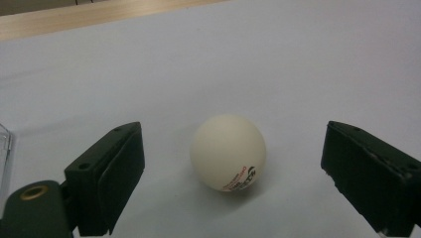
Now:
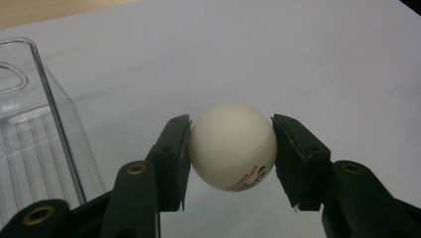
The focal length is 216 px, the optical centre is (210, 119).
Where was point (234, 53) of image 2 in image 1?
[266, 73]
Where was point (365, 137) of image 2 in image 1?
out of view
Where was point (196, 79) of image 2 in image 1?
[205, 109]
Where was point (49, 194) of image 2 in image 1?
out of view
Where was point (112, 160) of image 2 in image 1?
out of view
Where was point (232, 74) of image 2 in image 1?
[263, 103]
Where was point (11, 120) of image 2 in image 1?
out of view
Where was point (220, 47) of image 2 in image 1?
[246, 65]
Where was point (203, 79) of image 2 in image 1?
[216, 109]
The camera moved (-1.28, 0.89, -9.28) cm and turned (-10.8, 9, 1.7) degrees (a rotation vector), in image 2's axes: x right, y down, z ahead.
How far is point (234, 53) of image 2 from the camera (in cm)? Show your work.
In image 1: (266, 73)
Lens distortion: small
Without the rotation = (266, 73) rotated by (10.8, -9, -1.7) degrees = (231, 29)
Shift in y = 29 − 53 = -24 px
Pixels from centre = 29 − 119 = -90 px
Depth = (focal length × move down − pixels from centre × move ahead) / shift = (216 × 0.89 − (-90) × (-9.28)) / (-24) = (192.24 − 835.2) / (-24) = -642.96 / (-24) = 26.8 cm
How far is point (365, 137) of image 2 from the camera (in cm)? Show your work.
In image 1: out of view, so can't triangulate
Depth ≈ 24.8 cm
